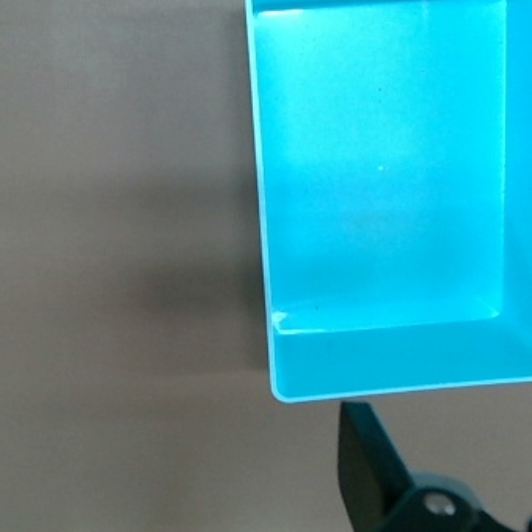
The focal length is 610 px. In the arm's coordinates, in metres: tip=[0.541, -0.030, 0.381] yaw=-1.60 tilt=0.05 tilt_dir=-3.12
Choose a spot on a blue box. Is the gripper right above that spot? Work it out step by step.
Blue box: pixel (419, 90)
Where the gripper would land: (188, 193)
Gap right in the image ≈ 0.203 m
Gap up in the image ≈ 0.088 m
Image right, in the arm's axes = (cos(yaw), sin(yaw)) = (cos(-1.60), sin(-1.60)) = (-0.029, -1.000)
Image up, in the arm's axes = (-sin(yaw), cos(yaw)) = (1.000, -0.029)
Move = gap right × image right + gap up × image up = 0.203 × (-0.029, -1.000) + 0.088 × (1.000, -0.029) = (0.082, -0.206) m
Goal = tip + move = (0.541, -0.030) + (0.082, -0.206) = (0.623, -0.236) m
Length of the move = √(0.082² + (-0.206)²) = 0.222 m
Lined up (within 0.02 m)? 0.222 ≥ 0.02, so no
